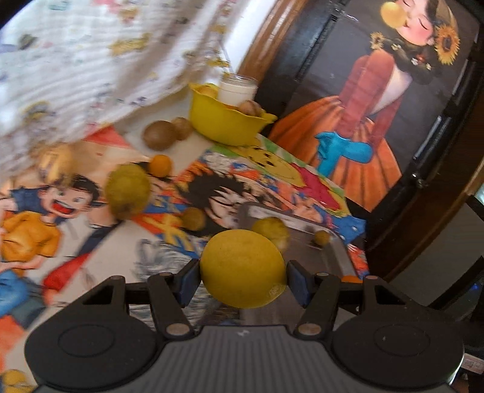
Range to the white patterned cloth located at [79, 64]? 5.6 inches
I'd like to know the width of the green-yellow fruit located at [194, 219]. 1.1 inches
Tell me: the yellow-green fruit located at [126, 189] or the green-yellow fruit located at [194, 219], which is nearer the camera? The yellow-green fruit
